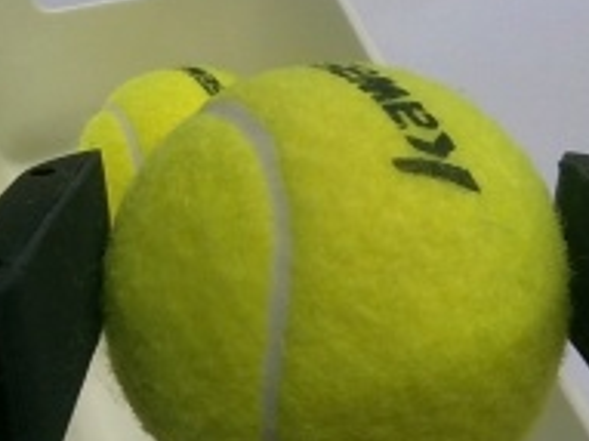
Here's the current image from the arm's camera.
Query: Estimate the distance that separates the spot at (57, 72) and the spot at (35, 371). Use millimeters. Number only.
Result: 170
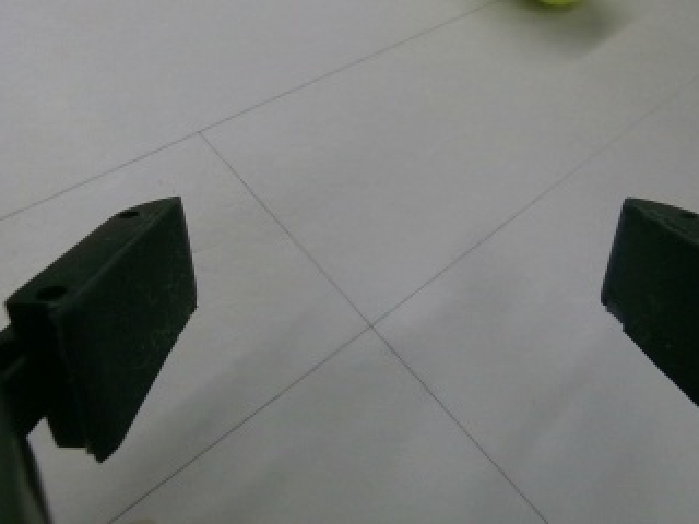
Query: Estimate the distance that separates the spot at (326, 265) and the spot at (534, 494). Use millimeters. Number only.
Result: 80
